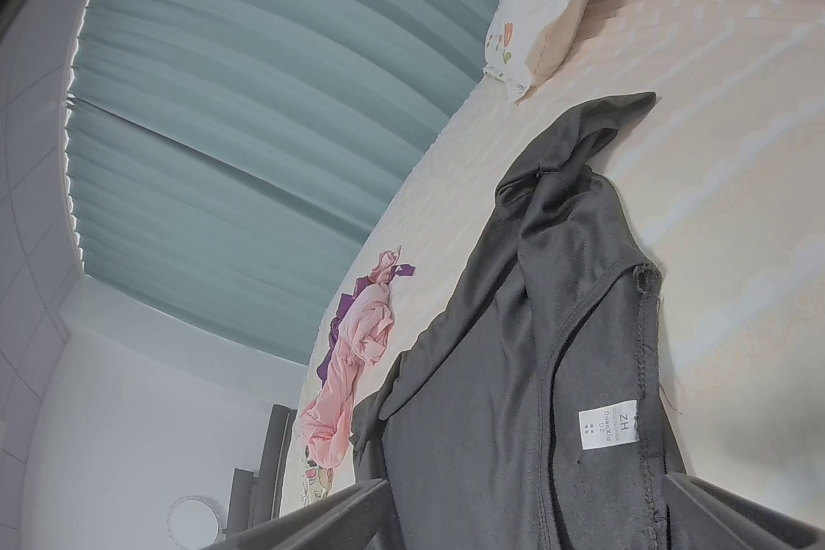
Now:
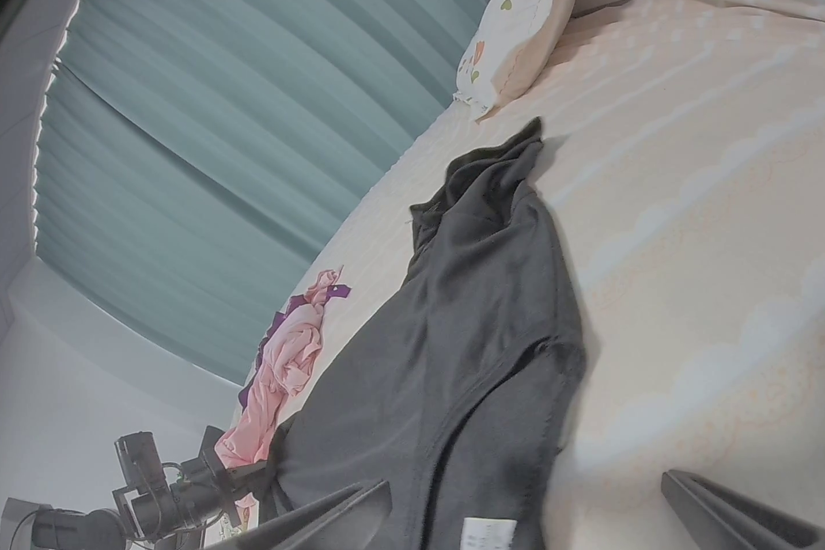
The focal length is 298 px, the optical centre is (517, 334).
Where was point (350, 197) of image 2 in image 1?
[389, 177]
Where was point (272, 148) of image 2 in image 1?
[310, 140]
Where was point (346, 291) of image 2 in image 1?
[411, 270]
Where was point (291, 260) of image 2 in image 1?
[339, 241]
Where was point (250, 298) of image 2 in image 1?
[306, 282]
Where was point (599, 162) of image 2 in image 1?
[635, 151]
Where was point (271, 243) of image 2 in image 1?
[320, 229]
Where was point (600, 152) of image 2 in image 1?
[635, 141]
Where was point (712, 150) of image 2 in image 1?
[730, 141]
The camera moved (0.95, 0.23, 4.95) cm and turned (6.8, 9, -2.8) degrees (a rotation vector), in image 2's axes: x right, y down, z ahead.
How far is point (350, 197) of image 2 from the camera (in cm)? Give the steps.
In image 1: (389, 177)
Lens distortion: too large to triangulate
Estimated depth ≈ 133.3 cm
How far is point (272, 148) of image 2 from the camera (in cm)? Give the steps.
In image 1: (310, 140)
Lens distortion: too large to triangulate
Estimated depth ≈ 102.5 cm
